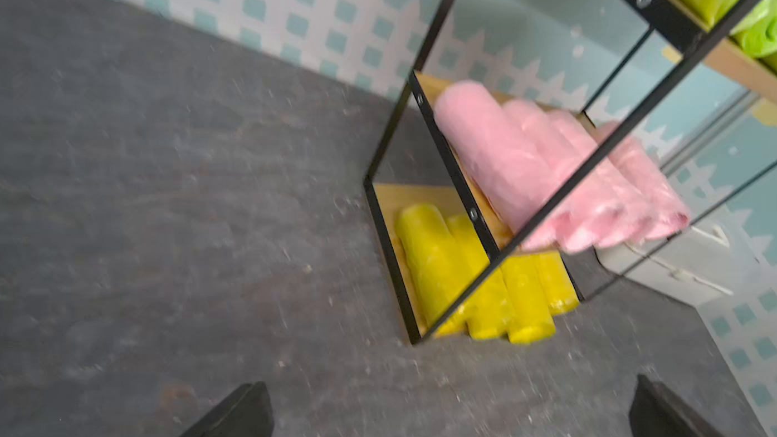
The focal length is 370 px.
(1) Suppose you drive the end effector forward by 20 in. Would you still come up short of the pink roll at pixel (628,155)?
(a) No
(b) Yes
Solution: a
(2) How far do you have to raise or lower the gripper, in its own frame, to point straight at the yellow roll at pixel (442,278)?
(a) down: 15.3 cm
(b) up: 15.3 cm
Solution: a
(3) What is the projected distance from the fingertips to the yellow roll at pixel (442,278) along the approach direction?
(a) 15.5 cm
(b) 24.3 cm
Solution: b
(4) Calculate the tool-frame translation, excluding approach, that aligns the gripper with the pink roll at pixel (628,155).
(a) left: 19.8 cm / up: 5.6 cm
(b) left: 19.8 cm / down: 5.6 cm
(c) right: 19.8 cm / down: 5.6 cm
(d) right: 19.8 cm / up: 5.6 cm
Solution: c
